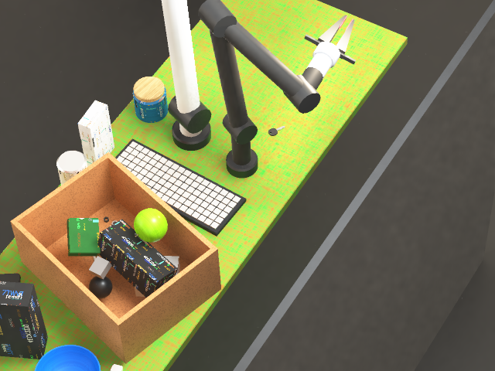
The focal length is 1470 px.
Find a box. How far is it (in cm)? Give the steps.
Location: (134, 258)
Endpoints: (103, 230), (163, 284)
Size in pixels = sqrt((163 - 103)^2 + (284 - 230)^2) = 81 px
True size: about 19.7 cm
Distance from the camera = focal length * true size / size in pixels = 1470 * 19.7 / 81 = 357.5 cm
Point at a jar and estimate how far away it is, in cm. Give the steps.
Location: (150, 100)
Endpoints: (147, 76), (152, 122)
Size in pixels = sqrt((152 - 147)^2 + (122 - 76)^2) = 46 px
True size: about 12.1 cm
Distance from the camera = focal length * true size / size in pixels = 1470 * 12.1 / 46 = 386.7 cm
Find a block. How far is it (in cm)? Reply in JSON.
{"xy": [100, 267], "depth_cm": 348.7}
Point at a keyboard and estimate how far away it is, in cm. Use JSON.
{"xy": [182, 188], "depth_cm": 371.6}
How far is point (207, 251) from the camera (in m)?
3.41
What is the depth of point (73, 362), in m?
3.42
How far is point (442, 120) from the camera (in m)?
3.45
